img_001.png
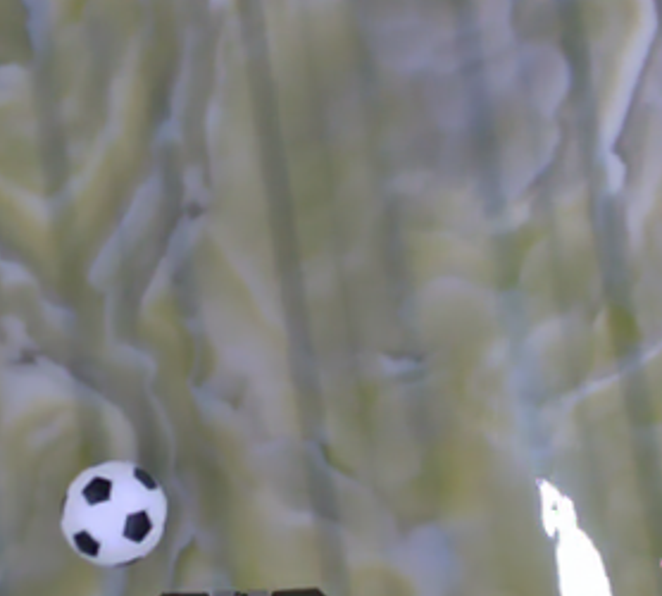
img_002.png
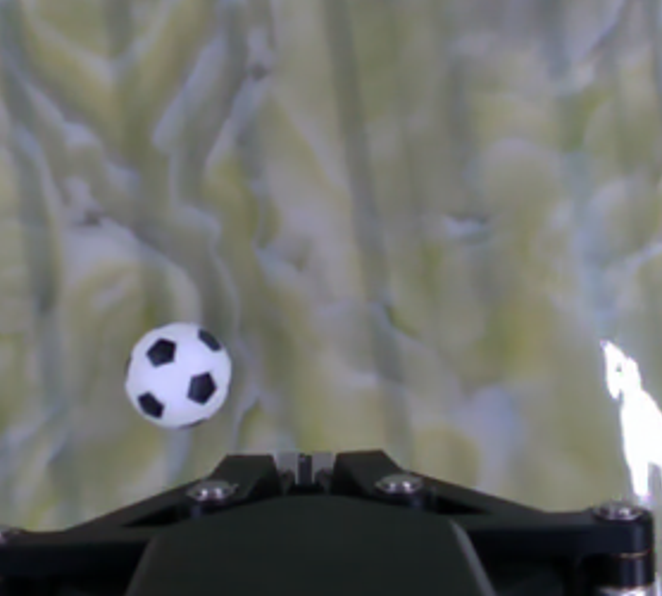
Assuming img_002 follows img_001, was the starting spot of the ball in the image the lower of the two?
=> Yes
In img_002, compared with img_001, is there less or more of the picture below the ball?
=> More
